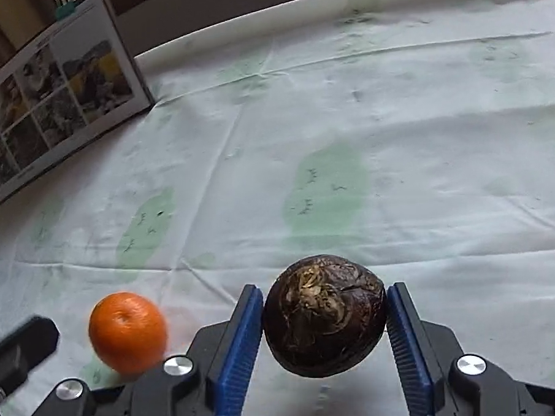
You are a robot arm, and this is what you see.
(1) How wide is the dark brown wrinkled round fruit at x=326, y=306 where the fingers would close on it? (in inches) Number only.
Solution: 1.5
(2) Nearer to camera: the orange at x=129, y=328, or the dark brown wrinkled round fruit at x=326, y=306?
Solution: dark brown wrinkled round fruit
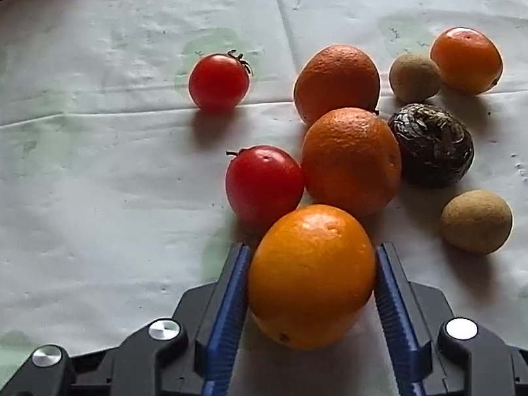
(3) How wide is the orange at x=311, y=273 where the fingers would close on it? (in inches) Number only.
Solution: 1.3
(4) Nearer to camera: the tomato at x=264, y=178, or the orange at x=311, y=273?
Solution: orange
